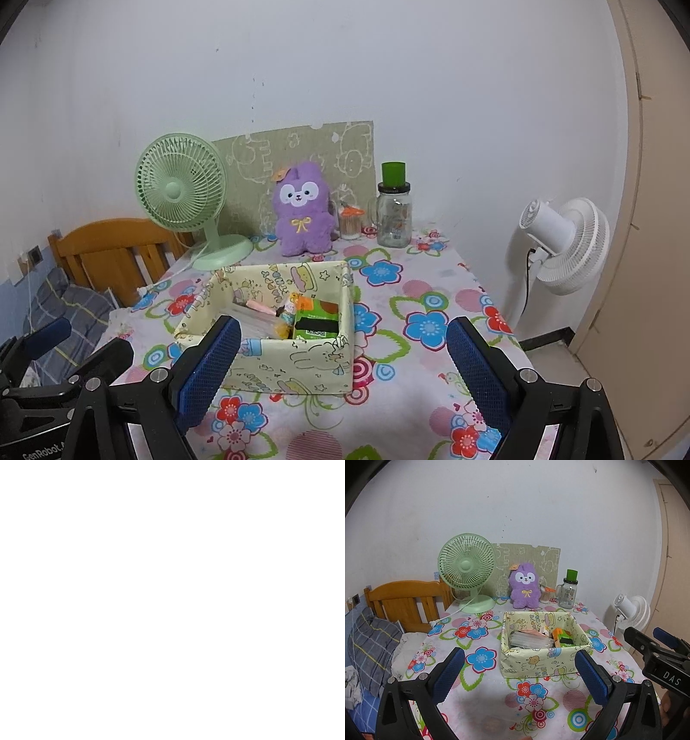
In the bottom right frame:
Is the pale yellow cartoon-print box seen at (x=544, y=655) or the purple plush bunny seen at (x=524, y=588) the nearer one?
pale yellow cartoon-print box
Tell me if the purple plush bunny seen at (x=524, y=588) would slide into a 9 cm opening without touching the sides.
no
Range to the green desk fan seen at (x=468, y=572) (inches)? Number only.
16.5
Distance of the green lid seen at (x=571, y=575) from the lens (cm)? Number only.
55.3
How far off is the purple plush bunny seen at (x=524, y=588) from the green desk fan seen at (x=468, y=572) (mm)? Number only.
255
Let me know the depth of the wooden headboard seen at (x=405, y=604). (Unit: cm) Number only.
62.7
